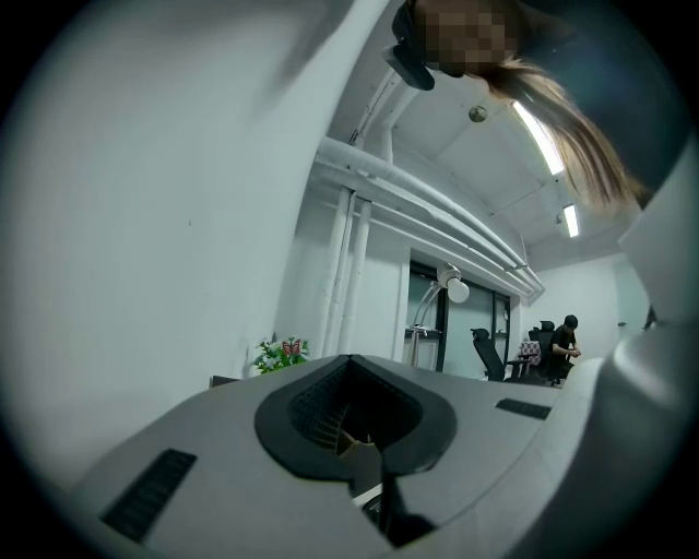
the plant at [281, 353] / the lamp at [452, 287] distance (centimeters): 41.9
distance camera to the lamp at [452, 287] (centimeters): 34.8
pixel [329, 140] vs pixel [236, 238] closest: pixel [236, 238]
